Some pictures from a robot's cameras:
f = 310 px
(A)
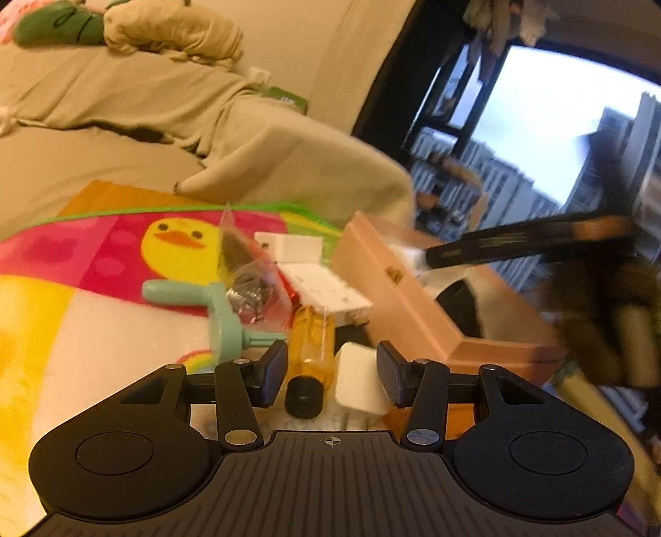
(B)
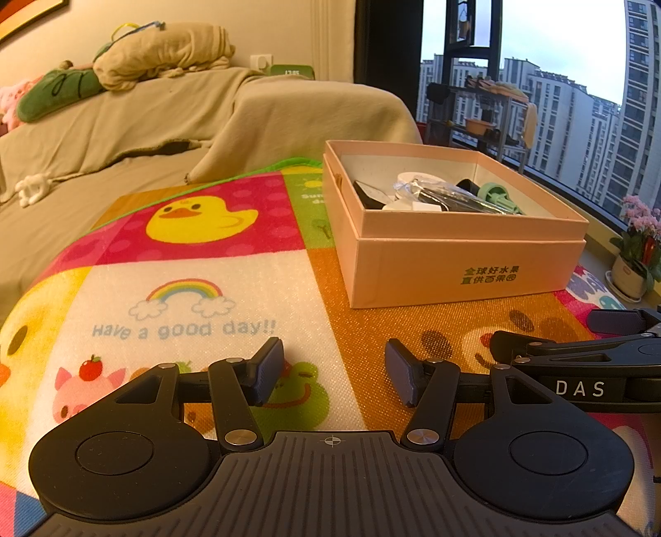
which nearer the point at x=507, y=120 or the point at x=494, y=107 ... The point at x=507, y=120.
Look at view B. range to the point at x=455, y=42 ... 2.180m.
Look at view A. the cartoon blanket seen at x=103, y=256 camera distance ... 0.184m.
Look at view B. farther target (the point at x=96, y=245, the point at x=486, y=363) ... The point at x=96, y=245.
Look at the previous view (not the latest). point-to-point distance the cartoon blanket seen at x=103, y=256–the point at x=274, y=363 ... 0.171m.
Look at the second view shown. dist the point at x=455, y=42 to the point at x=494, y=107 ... 0.880m.
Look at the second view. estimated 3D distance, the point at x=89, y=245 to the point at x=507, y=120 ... 2.212m.
